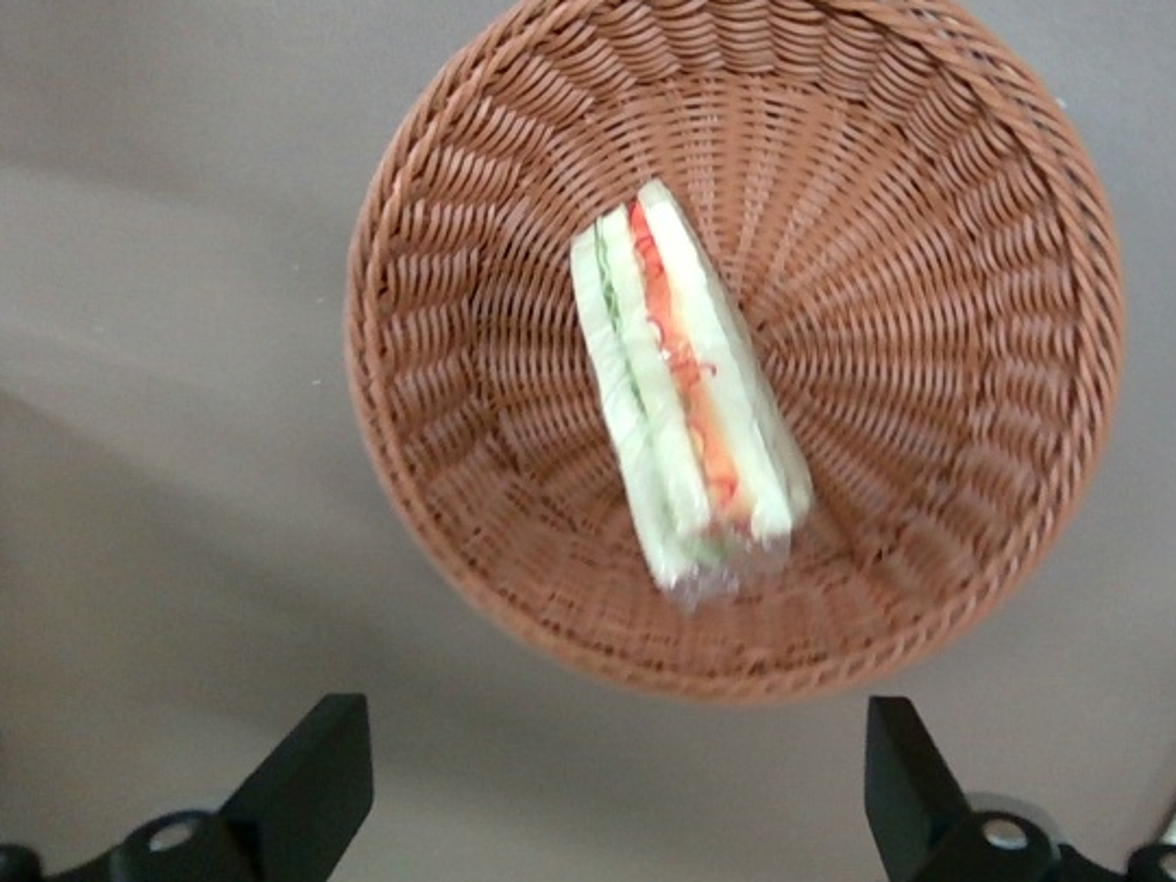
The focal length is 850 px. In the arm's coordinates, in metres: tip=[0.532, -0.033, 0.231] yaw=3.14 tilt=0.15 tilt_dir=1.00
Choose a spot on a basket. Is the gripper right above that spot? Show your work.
Basket: at (968, 210)
Where the gripper would land: (673, 507)
Gap right in the image: about 0.110 m
Gap up in the image: about 0.087 m
Image right, in the arm's axes = (cos(yaw), sin(yaw)) = (cos(3.14), sin(3.14)) = (-1.000, 0.002)
Image up, in the arm's axes = (-sin(yaw), cos(yaw)) = (-0.002, -1.000)
Move = gap right * image right + gap up * image up = 0.110 * (-1.000, 0.002) + 0.087 * (-0.002, -1.000) = (-0.110, -0.087) m
Target = tip + move = (0.532, -0.033) + (-0.110, -0.087) = (0.422, -0.120) m
Length of the move = sqrt((-0.110)^2 + (-0.087)^2) = 0.140 m
Lined up (within 0.02 m)? 0.140 >= 0.02, so no
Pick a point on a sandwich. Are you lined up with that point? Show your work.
Sandwich: at (687, 393)
Where the gripper would land: (673, 507)
Gap right in the image: about 0.003 m
Gap up in the image: about 0.031 m
Image right, in the arm's axes = (cos(yaw), sin(yaw)) = (cos(3.14), sin(3.14)) = (-1.000, 0.002)
Image up, in the arm's axes = (-sin(yaw), cos(yaw)) = (-0.002, -1.000)
Move = gap right * image right + gap up * image up = 0.003 * (-1.000, 0.002) + 0.031 * (-0.002, -1.000) = (-0.003, -0.031) m
Target = tip + move = (0.532, -0.033) + (-0.003, -0.031) = (0.529, -0.064) m
Length of the move = sqrt((-0.003)^2 + (-0.031)^2) = 0.031 m
Lined up (within 0.02 m)? 0.031 >= 0.02, so no
